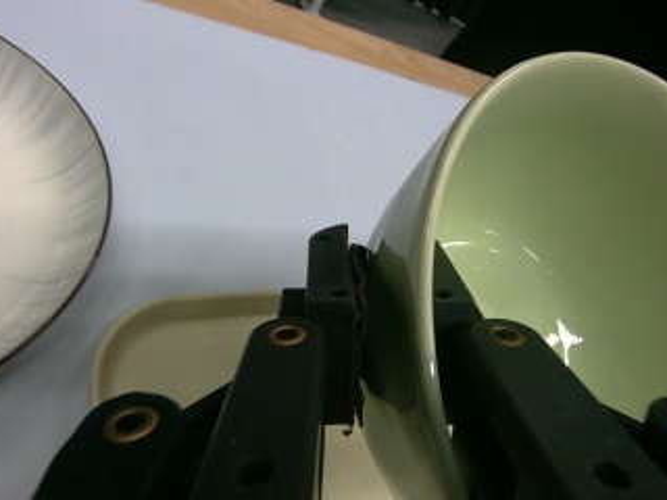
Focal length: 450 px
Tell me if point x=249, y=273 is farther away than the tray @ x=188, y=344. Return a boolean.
true
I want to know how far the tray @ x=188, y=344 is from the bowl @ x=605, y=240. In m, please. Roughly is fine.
The distance is about 0.16 m.
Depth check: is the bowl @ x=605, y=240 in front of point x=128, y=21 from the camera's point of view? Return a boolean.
true
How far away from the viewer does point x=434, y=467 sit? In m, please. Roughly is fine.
Point x=434, y=467 sits about 0.07 m away.
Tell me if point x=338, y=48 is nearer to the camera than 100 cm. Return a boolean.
true
